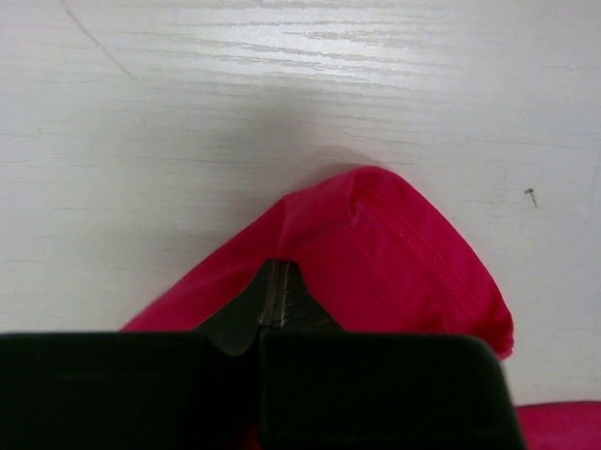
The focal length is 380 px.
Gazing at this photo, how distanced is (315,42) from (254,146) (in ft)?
0.149

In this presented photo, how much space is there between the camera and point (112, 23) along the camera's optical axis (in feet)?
0.449

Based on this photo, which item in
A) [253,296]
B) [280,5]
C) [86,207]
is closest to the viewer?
[253,296]

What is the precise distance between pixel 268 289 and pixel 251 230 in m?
0.057

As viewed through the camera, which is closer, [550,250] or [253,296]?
[253,296]

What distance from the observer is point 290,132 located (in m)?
0.152

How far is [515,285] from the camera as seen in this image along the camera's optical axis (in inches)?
7.07

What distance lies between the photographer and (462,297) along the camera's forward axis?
0.174 m

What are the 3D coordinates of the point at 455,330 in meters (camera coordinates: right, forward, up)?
(0.073, 0.179, -0.049)

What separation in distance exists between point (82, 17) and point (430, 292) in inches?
6.98

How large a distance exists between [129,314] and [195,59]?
4.64 inches

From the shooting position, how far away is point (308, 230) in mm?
158

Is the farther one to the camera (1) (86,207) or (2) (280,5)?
(1) (86,207)

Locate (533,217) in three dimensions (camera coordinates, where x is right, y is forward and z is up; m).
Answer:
(0.103, 0.168, 0.003)

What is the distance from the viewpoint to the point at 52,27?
137 millimetres

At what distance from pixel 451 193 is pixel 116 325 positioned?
0.165 m

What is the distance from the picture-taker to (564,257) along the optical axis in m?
0.176

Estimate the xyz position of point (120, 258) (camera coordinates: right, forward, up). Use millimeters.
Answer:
(-80, 168, -15)

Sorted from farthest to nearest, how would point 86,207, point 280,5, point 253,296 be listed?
1. point 86,207
2. point 280,5
3. point 253,296

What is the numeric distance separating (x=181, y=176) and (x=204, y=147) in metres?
0.016

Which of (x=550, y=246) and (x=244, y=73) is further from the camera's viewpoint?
(x=550, y=246)

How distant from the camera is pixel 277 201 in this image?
16.2cm

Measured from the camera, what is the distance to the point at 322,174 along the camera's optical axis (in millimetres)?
158
